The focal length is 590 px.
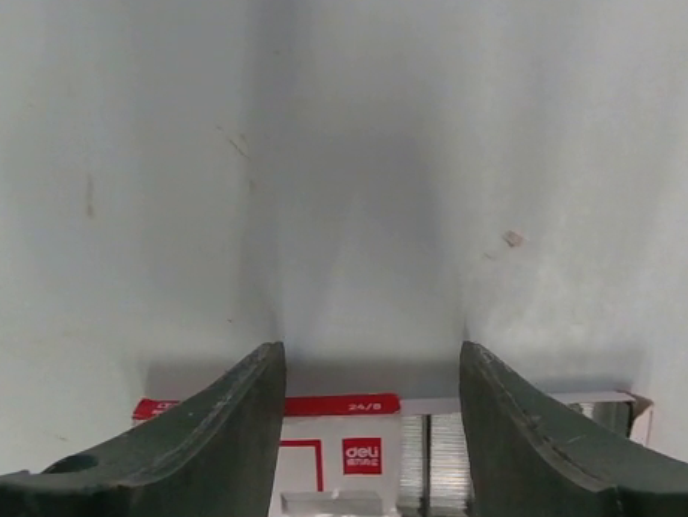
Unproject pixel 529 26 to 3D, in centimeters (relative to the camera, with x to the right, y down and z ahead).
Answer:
(4.3, -5.4, 13.5)

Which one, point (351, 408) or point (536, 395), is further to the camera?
point (351, 408)

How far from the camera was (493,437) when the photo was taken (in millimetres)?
105

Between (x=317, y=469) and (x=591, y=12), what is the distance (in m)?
0.13

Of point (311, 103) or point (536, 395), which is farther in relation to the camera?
point (311, 103)

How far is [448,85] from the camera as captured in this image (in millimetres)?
139

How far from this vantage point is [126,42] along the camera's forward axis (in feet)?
0.46

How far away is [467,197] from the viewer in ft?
0.47

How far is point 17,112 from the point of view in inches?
5.72

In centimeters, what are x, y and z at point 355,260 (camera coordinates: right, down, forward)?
(0.3, 0.1, 14.7)

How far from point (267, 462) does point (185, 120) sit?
0.08 metres

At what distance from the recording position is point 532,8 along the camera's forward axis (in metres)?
0.14

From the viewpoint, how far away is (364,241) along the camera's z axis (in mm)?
146

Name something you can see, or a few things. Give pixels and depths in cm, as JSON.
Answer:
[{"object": "box", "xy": [341, 453], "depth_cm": 15.6}]

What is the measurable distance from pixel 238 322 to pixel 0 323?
62 mm

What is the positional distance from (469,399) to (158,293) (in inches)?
3.23

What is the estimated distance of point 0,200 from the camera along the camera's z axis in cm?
14.9
